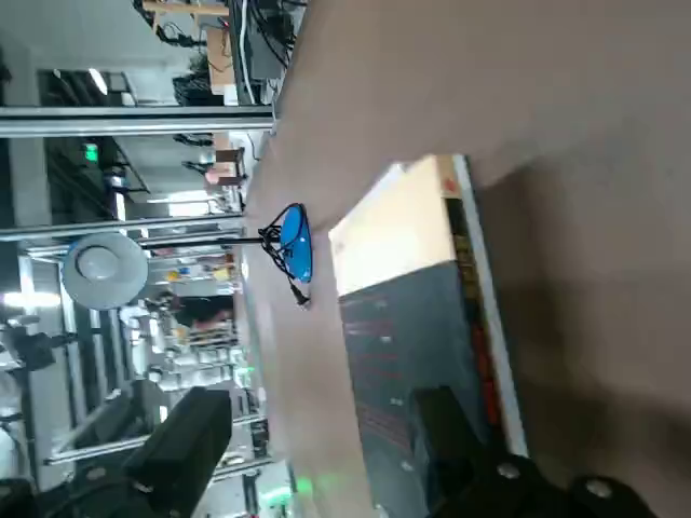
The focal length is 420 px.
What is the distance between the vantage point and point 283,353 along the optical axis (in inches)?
45.91

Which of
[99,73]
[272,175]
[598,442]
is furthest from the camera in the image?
[99,73]

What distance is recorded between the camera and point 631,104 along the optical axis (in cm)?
15.2

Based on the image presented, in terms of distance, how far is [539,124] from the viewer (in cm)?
19.4

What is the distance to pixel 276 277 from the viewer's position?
111.6cm

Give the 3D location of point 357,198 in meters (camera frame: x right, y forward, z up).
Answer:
(0.010, 0.441, 0.069)

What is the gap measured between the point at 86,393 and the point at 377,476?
14.996 feet

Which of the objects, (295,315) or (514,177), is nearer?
(514,177)

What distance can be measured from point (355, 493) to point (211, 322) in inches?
145.42

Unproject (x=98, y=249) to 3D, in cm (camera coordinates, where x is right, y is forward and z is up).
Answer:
(-36.4, 60.3, 2.0)

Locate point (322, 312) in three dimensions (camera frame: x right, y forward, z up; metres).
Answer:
(-0.042, 0.660, -0.077)

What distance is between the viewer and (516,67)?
204mm

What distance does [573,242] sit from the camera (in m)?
0.183

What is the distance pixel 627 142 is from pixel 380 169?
238 millimetres

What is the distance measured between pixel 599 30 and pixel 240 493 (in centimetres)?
142.8

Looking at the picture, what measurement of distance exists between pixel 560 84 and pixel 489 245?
0.090 m

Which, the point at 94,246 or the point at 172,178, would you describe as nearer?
the point at 94,246

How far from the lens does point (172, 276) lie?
492.7 cm

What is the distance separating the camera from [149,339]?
11.268 ft

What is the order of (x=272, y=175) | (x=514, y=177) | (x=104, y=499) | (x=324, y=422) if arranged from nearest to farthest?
(x=104, y=499) < (x=514, y=177) < (x=324, y=422) < (x=272, y=175)

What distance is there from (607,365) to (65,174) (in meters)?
6.876

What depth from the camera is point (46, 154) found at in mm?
5280
